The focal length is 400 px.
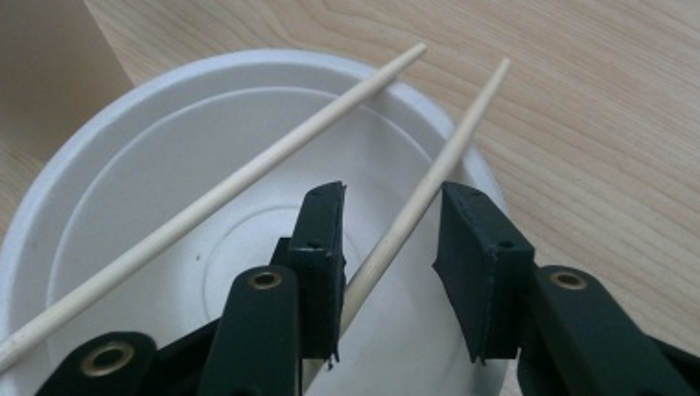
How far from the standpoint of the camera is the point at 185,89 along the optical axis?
0.129 metres

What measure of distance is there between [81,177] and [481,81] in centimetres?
15.9

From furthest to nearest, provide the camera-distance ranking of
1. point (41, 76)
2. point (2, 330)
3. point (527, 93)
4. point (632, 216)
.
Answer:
point (527, 93)
point (632, 216)
point (41, 76)
point (2, 330)

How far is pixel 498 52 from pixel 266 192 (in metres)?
0.126

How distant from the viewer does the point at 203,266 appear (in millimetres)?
143

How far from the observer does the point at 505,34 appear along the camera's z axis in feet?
0.624

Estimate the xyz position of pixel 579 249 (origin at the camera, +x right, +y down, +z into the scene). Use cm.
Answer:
(8.7, 2.0, 15.0)

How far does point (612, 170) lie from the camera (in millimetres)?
162

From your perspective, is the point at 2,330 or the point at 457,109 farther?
the point at 457,109

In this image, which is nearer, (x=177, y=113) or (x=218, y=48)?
(x=177, y=113)

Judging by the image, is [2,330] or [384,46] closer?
[2,330]

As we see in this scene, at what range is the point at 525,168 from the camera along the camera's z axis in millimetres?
163

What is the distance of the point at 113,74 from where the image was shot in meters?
0.161

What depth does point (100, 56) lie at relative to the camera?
151mm

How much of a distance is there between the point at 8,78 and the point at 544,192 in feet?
0.618

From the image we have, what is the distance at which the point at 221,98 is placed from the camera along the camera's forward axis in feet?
0.441

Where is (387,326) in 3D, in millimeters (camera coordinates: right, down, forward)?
(12, 40, 124)

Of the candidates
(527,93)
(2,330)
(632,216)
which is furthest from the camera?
(527,93)

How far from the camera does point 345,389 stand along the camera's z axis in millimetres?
132

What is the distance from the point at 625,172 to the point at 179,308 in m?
0.177

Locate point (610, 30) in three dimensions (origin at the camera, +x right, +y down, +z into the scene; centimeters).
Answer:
(12.8, -8.2, 19.0)

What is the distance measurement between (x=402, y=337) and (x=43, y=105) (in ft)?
0.465

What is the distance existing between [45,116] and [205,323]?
92mm
